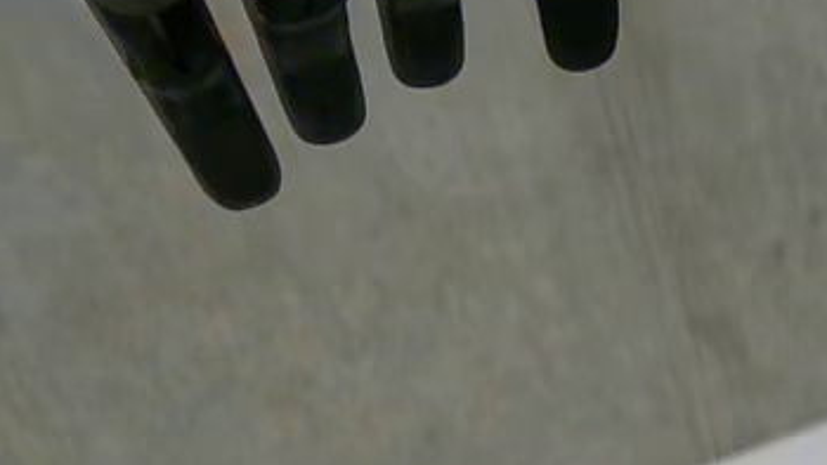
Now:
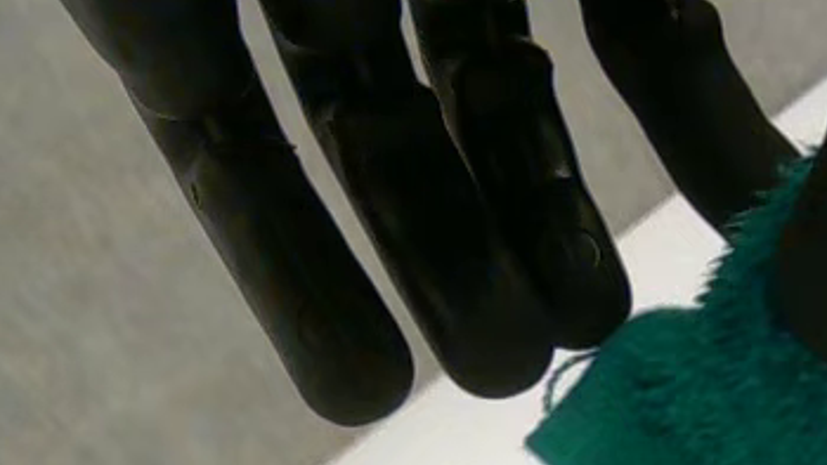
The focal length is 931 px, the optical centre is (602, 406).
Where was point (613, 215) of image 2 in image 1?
out of view
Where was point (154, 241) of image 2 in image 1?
[197, 368]
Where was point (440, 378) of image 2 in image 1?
out of view
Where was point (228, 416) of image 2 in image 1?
out of view
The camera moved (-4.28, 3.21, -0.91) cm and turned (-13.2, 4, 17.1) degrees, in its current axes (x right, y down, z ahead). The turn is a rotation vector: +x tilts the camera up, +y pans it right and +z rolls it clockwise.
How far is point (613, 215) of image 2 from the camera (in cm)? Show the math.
In image 1: out of view, so can't triangulate
Estimated depth ≈ 75.0 cm
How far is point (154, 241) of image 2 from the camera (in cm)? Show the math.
In image 1: (197, 368)
Lens distortion: small
Corrected for the turn = (197, 368) rotated by (13.2, -4, -17.1) degrees = (82, 286)
Disparity in x = 82 - 154 = -72 px
Pixels from centre = 82 - 602 = -520 px
Depth = (focal length * move right - pixels from centre * move ahead) / disparity = (931 * (-4.28) - (-520) * (-0.91)) / (-72) = (-3984.68 - 473.2) / (-72) = -4457.88 / (-72) = 61.9 cm
